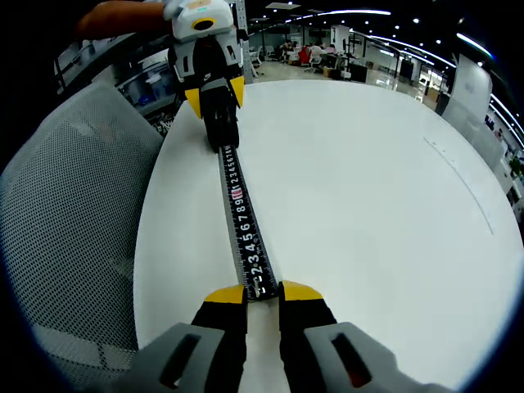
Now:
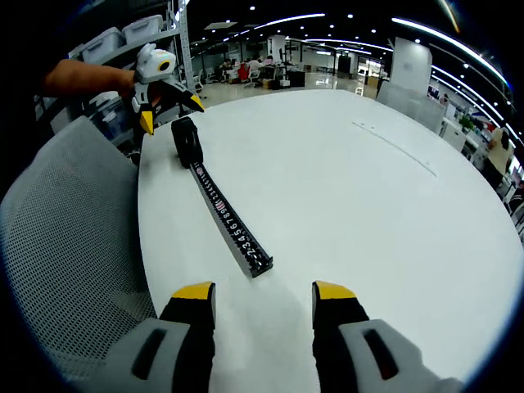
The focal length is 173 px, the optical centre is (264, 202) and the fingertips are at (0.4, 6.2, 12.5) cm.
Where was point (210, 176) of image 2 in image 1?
[238, 162]
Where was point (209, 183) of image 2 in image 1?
[234, 171]
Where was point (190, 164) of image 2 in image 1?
[219, 146]
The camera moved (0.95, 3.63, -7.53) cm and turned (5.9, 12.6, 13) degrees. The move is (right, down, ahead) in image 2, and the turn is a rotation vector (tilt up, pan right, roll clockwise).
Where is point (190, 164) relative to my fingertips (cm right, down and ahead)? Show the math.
Match in image 1: (219, 146)
Lens distortion: too large to triangulate
Estimated depth ~ 29.3 cm
Right of the camera ~ -13.7 cm
Down from the camera ~ -7.0 cm
Offset = (right, down, depth) - fingertips = (-13.7, -7.0, 29.3) - (0.4, 6.2, 12.5) = (-14.1, -13.2, 16.8) cm
Is that point where the fingertips would close? no
